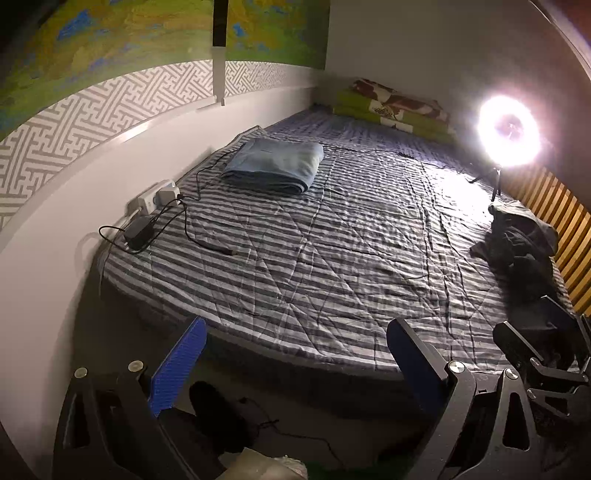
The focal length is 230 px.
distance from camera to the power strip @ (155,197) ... 492 mm
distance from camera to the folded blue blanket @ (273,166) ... 577 mm
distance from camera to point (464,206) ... 601 mm
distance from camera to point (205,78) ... 478 mm
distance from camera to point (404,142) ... 1078 mm
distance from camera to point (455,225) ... 518 mm
